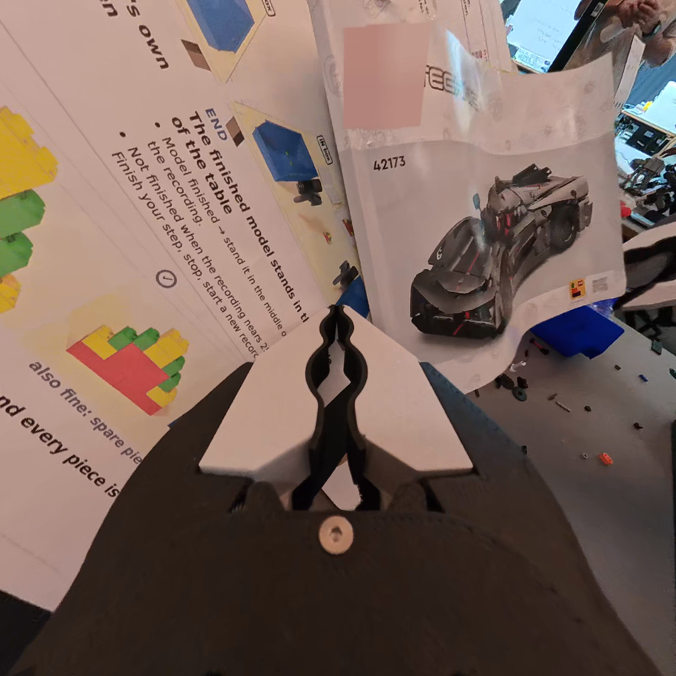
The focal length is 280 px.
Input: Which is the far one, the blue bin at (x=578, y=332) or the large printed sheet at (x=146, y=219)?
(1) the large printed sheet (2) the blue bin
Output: 2
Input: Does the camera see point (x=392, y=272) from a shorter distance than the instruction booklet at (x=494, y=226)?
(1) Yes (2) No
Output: 1
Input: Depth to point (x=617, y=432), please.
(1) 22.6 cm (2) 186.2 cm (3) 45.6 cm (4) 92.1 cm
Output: 3
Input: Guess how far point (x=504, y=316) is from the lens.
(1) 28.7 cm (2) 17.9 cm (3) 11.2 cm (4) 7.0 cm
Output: 2
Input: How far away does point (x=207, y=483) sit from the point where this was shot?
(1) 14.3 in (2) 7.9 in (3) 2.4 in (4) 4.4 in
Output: 3
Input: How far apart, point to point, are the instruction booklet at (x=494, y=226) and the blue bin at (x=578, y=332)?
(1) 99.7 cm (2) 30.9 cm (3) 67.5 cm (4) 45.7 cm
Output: 4
